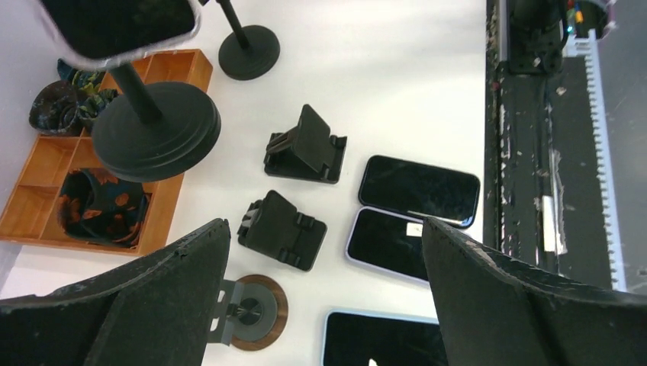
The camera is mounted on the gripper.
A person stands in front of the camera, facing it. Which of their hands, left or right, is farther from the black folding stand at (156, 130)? Left
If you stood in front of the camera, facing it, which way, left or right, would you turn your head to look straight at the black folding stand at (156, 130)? Right
